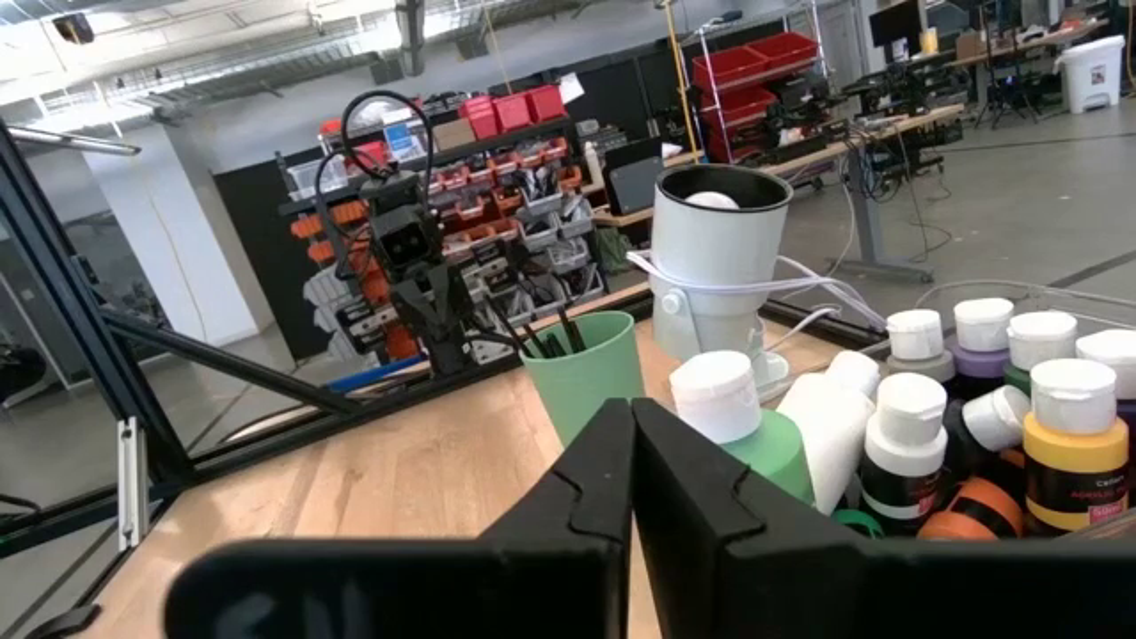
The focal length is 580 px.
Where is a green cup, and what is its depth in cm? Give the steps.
Location: (593, 375)
Edges: (540, 394), (636, 349)
Apparent size = sqrt((636 - 540)^2 + (394 - 349)^2) = 106 px
Actual size ≈ 7.4 cm
Depth = focal length * actual size / apparent size = 580 * 7.4 / 106 = 40.5 cm
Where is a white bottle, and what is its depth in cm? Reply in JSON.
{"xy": [906, 441], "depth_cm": 26.7}
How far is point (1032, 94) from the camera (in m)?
5.171
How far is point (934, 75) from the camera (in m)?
2.693
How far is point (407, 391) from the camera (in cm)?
74.1
